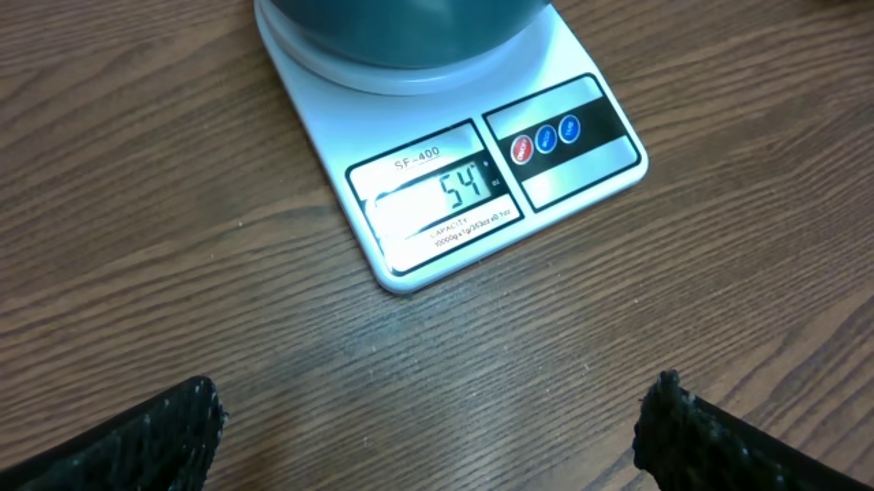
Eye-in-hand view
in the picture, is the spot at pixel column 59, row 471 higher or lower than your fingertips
lower
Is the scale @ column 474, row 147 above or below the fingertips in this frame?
above
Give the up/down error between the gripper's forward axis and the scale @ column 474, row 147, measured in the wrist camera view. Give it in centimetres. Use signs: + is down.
-2.1
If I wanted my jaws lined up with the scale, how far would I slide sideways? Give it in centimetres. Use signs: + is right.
1.7
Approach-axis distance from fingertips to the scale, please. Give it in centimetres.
14.1
